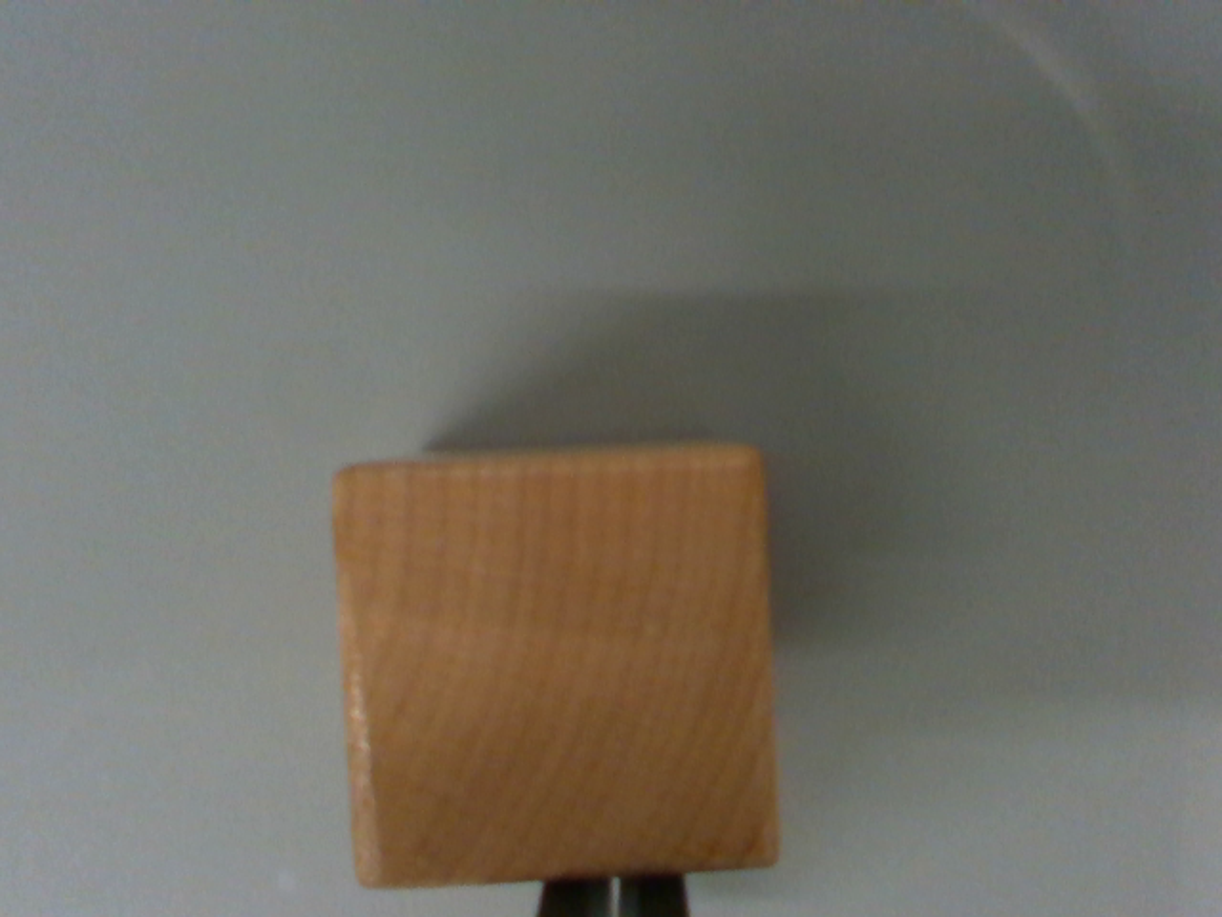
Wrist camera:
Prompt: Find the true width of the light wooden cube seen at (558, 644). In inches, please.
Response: 1.7 inches.

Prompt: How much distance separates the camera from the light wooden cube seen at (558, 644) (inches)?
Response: 4.6 inches.

